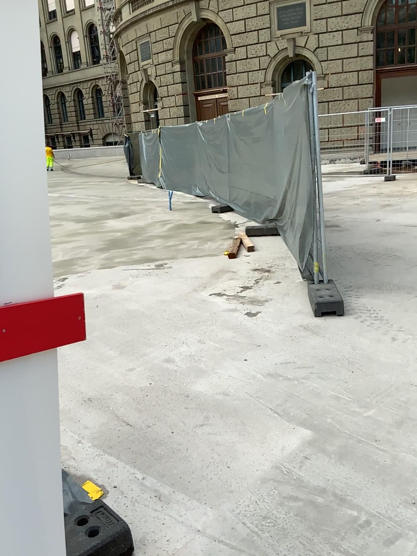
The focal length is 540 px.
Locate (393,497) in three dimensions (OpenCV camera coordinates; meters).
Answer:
(0.80, 0.95, 2.33)

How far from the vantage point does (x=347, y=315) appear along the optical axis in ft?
15.0

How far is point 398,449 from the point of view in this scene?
8.77ft

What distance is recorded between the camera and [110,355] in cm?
406

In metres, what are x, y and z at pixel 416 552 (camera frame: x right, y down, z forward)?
(0.79, 1.04, 2.03)

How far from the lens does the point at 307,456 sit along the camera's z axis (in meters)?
2.66

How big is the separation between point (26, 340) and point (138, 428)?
1.70m

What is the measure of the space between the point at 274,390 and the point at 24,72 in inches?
98.2

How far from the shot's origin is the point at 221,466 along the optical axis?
103 inches

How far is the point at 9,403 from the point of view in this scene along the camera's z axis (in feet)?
4.85

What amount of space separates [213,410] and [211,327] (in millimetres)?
1379

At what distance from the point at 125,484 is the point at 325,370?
1.63 meters

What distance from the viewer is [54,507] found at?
5.39 feet

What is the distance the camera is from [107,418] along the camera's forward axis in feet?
10.3

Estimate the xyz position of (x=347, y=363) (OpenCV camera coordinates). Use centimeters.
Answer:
(95, 58, 369)

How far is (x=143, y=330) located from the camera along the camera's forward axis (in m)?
4.51
